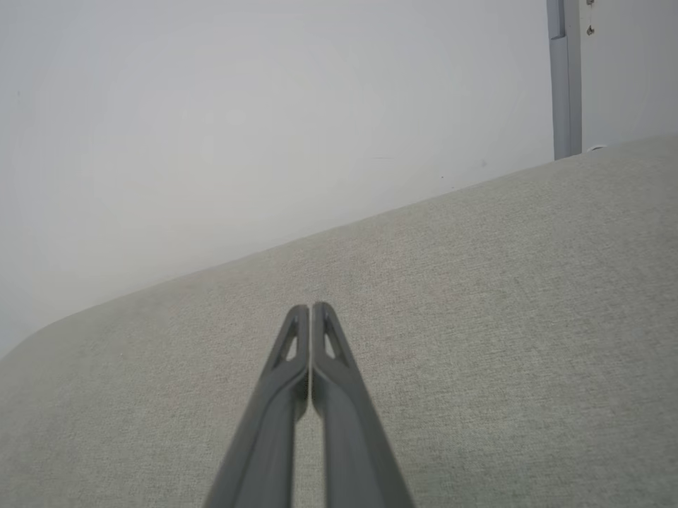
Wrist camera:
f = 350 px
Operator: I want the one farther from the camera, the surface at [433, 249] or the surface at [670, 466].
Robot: surface at [433, 249]
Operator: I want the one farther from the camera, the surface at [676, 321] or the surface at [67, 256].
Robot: surface at [67, 256]
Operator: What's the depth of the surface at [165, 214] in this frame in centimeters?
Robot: 59.7
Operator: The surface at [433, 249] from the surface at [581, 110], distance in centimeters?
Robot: 40.3
